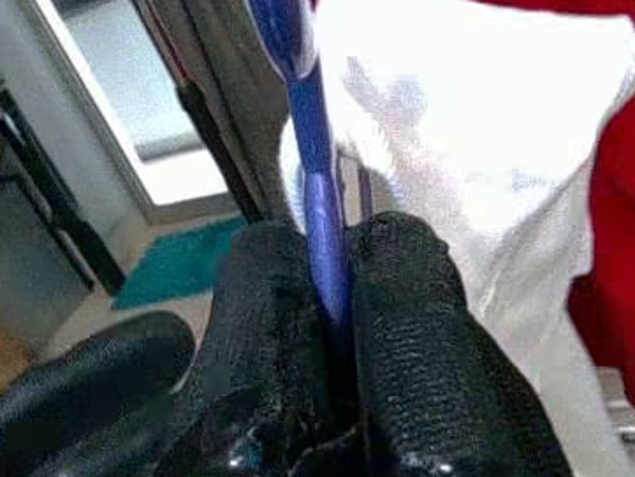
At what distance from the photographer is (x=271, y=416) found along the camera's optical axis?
0.061 meters

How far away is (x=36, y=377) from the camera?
17.1cm

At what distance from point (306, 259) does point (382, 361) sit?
0.020m

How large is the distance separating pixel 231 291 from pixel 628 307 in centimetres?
75.2

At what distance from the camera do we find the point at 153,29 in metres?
0.771

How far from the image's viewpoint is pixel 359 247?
8.5cm

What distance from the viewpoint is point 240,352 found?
6.8 centimetres

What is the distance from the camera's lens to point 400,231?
0.286 feet

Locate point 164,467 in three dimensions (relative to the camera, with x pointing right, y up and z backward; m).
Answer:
(-0.014, -0.020, -0.063)

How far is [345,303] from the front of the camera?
78 mm

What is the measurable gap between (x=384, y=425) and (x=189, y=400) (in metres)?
0.018

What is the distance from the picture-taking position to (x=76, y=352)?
174mm

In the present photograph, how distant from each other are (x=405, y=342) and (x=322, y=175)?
0.022 m

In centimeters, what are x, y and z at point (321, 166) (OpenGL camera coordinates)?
(0.0, 0.8, -7.9)

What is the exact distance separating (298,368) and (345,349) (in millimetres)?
10

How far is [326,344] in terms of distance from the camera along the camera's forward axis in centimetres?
7.4

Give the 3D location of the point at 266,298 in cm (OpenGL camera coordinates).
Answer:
(-0.6, -0.6, -7.5)

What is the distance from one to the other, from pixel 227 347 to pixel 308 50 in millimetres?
31
